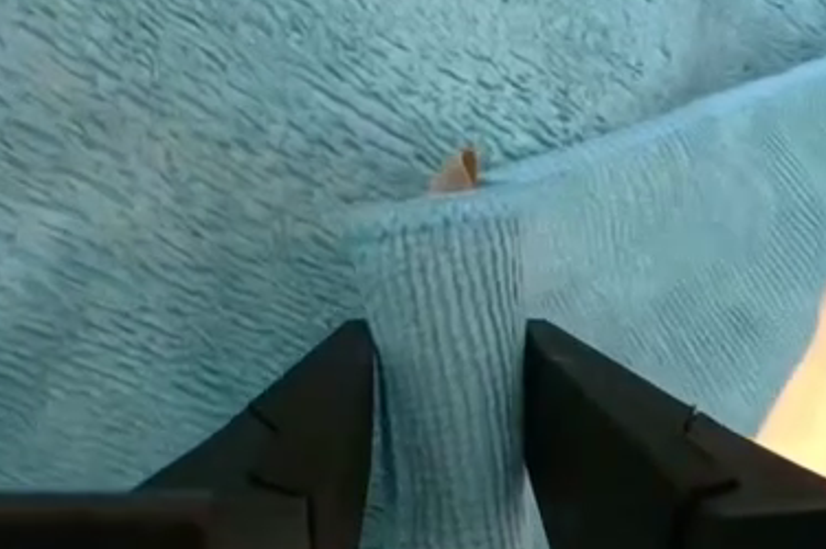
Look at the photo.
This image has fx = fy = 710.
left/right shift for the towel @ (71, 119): Left: 61 mm
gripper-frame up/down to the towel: Up: 34 mm
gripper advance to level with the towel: 20 mm
